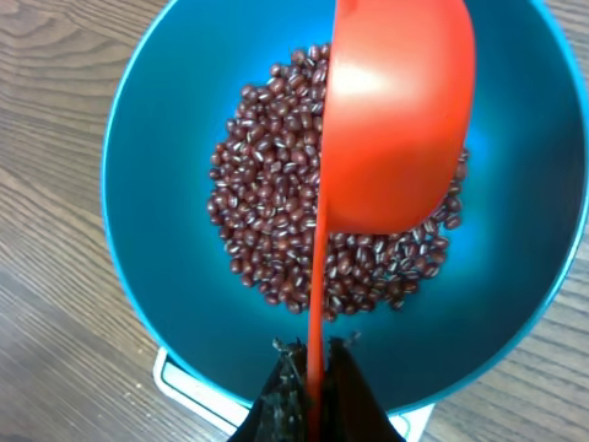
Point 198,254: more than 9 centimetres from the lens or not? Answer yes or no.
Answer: yes
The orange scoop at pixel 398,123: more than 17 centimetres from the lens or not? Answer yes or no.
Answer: no
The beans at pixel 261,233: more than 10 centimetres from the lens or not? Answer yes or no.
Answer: yes
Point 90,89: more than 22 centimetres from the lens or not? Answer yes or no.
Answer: yes
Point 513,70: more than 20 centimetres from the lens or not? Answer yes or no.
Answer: no
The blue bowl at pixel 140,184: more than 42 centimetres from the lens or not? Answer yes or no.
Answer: no
